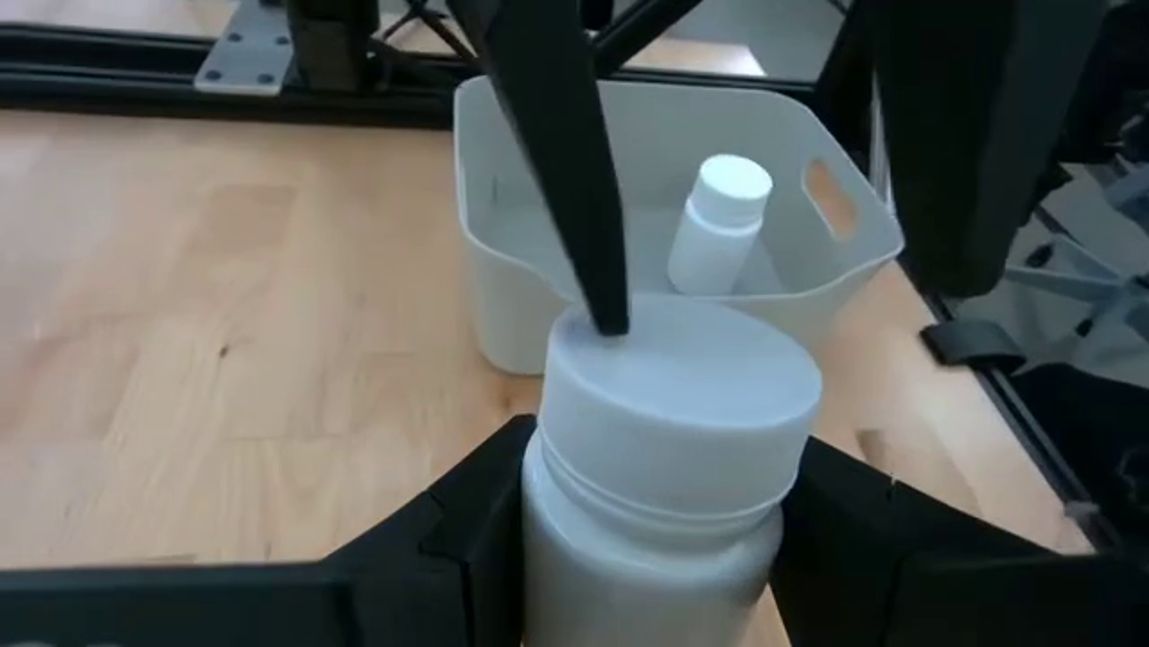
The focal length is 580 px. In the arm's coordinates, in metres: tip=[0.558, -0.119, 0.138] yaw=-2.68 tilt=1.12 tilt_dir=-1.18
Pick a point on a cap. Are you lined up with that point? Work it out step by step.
Cap: pixel (656, 507)
Spot straight below the gripper: (633, 431)
Offset right in the image ~ -0.006 m, after correcting for the viewing angle (in raw pixels, the point is right of the landing spot)
Offset up in the image ~ -0.032 m
Image right, in the arm's axes = (cos(yaw), sin(yaw)) = (cos(-2.68), sin(-2.68)) = (-0.895, -0.445)
Image up, in the arm's axes = (-sin(yaw), cos(yaw)) = (0.445, -0.895)
Move = offset right * image right + offset up * image up = -0.006 * (-0.895, -0.445) + (-0.032) * (0.445, -0.895) = (-0.009, 0.031) m
Target = tip + move = (0.558, -0.119) + (-0.009, 0.031) = (0.549, -0.088) m
Distance to move = sqrt((-0.009)**2 + 0.031**2) = 0.032 m
Lined up (within 0.02 m)? 0.032 >= 0.02, so no
